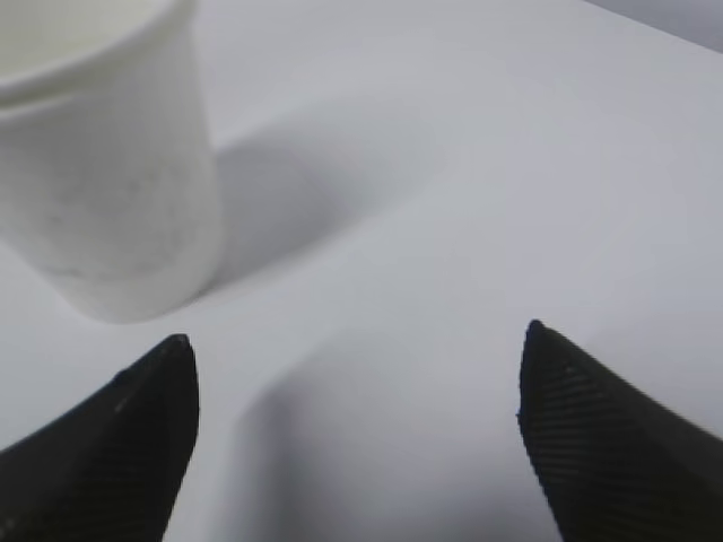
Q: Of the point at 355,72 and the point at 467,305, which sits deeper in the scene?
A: the point at 355,72
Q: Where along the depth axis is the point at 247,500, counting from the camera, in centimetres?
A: 13.8 cm
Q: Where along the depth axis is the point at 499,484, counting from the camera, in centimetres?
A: 13.6 cm
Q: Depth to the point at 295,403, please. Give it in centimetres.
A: 15.4 cm
